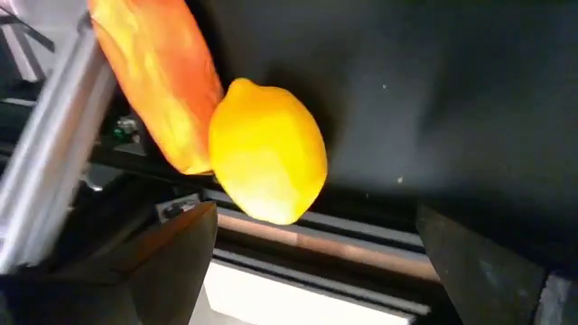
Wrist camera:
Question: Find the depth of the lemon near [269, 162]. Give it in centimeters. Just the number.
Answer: 12.6

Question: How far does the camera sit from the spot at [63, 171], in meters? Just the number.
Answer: 0.141

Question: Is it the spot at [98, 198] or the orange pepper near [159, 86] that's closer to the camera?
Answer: orange pepper near [159, 86]

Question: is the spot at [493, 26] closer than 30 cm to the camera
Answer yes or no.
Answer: yes

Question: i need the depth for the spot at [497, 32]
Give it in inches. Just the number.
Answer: 4.2

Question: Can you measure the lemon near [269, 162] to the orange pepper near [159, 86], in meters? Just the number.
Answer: 0.060

